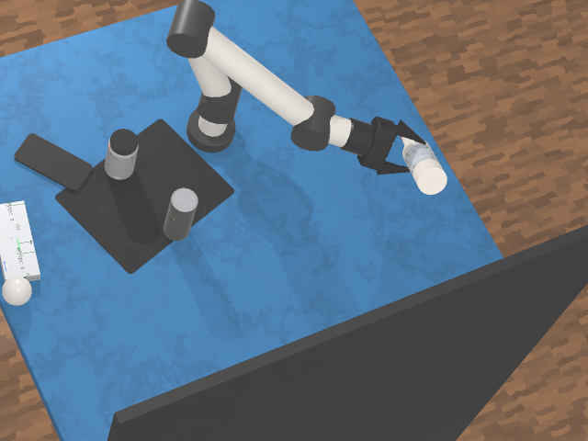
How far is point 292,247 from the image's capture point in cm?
318.8

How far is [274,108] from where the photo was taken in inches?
120.53

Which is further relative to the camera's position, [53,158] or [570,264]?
[53,158]

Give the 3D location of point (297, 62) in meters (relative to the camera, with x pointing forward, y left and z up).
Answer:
(3.404, -0.007, 0.345)

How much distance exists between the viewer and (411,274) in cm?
321.3

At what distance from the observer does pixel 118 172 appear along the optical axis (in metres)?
3.148

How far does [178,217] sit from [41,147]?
1.130 ft

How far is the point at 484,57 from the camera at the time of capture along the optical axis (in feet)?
14.571

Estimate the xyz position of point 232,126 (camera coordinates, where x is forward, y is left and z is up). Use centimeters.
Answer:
(325.5, 12.8, 19.7)

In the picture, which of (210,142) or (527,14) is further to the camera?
(527,14)

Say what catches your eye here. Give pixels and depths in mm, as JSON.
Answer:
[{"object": "bottle", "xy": [424, 166], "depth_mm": 3083}, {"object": "jar", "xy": [121, 154], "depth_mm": 3091}]

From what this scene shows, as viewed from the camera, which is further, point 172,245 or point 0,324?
point 0,324

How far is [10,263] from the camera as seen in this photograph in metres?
3.023

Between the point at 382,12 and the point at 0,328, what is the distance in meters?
1.457

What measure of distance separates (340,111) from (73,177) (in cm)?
60.8

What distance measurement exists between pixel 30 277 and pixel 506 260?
0.947 metres

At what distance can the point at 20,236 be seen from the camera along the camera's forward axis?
305.3 centimetres

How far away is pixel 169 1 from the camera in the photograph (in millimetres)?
4319
